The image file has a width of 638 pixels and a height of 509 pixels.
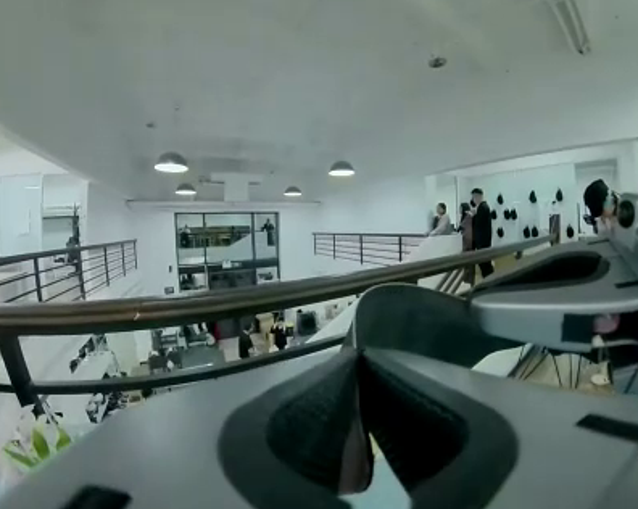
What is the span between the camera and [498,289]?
0.421ft

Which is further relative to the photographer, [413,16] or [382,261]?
[382,261]

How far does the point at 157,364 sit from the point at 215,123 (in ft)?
16.165

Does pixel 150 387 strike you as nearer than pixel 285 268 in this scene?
Yes

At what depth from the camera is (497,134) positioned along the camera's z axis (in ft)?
8.707

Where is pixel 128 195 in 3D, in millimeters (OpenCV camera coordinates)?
(-4668, -1297, 5107)

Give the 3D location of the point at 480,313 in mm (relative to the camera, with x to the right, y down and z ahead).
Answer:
(96, 38, 126)

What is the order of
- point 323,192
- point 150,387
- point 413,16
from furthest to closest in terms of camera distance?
point 323,192 > point 413,16 > point 150,387

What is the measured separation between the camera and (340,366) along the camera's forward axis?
0.097 meters

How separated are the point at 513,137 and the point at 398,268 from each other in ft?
10.686

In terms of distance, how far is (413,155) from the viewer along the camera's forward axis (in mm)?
3973

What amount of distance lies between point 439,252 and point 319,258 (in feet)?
11.401

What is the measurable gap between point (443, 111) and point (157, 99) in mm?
4491

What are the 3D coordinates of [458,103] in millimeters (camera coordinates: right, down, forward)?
(2152, -2362, 2976)

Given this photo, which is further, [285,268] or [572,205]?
[285,268]

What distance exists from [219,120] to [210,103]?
0.488 m

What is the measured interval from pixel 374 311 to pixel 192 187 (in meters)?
6.386

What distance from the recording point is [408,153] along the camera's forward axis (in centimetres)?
405.0

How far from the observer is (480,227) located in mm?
3240

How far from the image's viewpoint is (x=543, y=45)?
1.610 m

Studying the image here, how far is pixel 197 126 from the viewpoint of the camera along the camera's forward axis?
3851 mm

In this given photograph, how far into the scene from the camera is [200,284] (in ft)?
20.180

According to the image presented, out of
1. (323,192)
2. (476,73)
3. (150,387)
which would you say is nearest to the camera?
(150,387)
